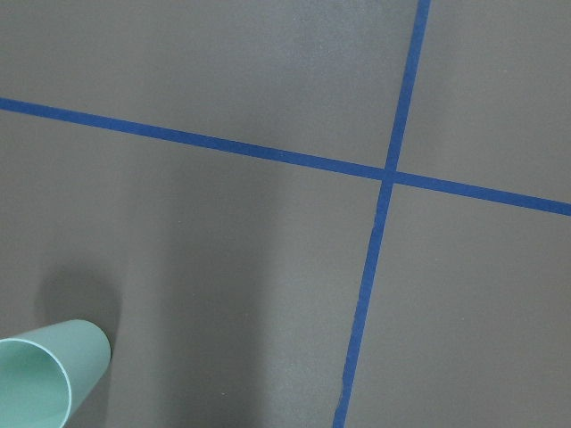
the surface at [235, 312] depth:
0.361 m
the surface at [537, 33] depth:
0.348 m
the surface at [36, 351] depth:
0.348 m
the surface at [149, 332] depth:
0.363 m
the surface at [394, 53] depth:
0.352 m
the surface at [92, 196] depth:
0.362 m
